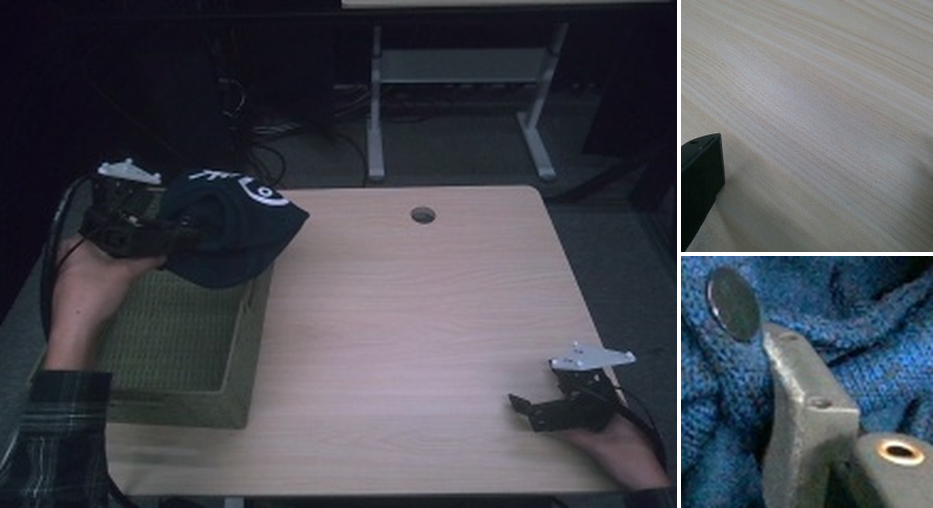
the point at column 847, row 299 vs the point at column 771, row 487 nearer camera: The point at column 771, row 487.
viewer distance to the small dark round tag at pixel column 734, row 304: 8.8 centimeters.
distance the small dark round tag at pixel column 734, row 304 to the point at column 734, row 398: 1.5 centimeters.
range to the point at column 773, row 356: 9.2 centimeters.
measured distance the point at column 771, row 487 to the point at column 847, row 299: 4.5 centimeters.
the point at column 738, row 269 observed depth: 9.0 centimeters.
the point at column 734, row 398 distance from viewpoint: 8.8 centimeters.
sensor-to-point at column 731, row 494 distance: 9.5 centimeters.
